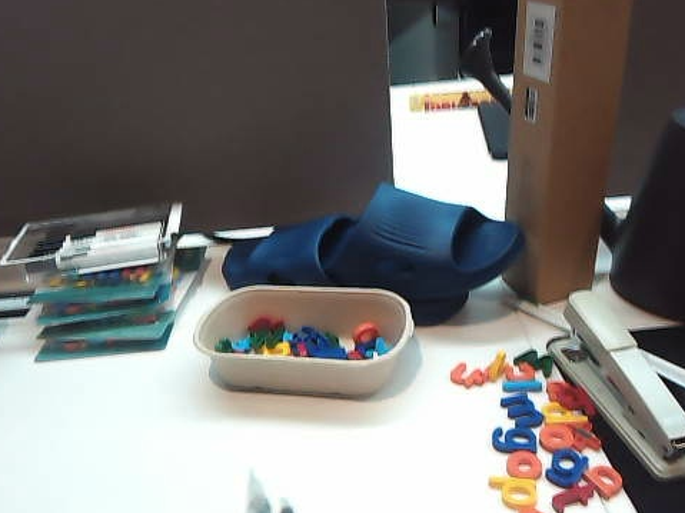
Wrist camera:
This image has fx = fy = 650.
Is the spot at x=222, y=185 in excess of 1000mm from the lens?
No.

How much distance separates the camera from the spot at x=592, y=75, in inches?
Estimated at 21.7in.

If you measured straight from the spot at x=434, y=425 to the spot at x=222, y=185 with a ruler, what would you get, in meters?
Close to 0.410m.

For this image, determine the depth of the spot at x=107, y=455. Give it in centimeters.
Estimated at 51.6cm.

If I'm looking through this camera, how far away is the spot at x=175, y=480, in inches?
Depth: 19.2in.

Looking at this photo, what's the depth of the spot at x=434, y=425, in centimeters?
Looks like 51.5cm.

